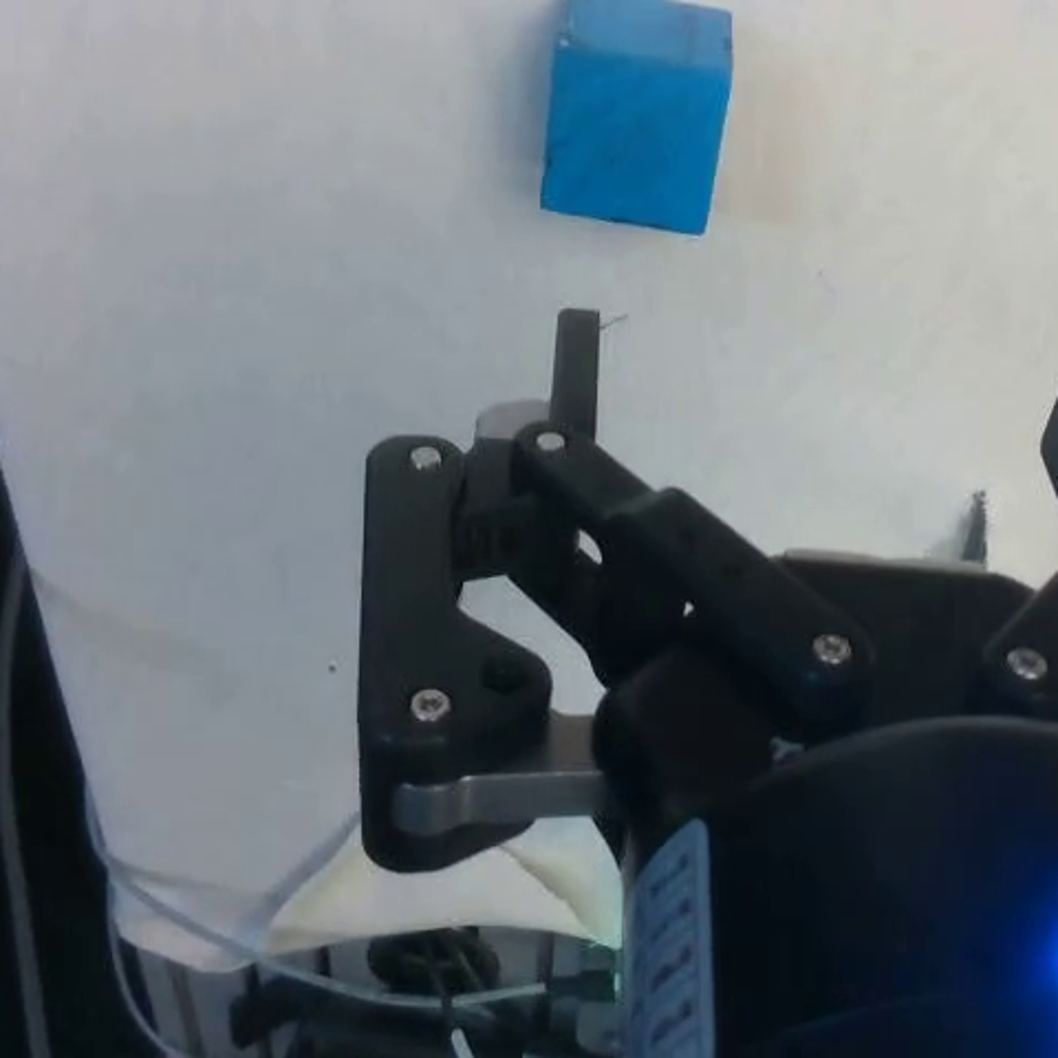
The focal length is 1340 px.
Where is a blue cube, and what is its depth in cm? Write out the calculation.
Position in the image: (642, 71)
Edge pixels: (551, 96), (723, 124)
Span in pixels = √((723 − 551)² + (124 − 96)²) = 174 px
True span ≈ 4.7 cm
Distance = focal length × true span / span in pixels = 1340 × 4.7 / 174 = 36.2 cm
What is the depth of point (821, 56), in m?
0.412
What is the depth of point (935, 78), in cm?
41.5
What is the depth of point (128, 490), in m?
0.534
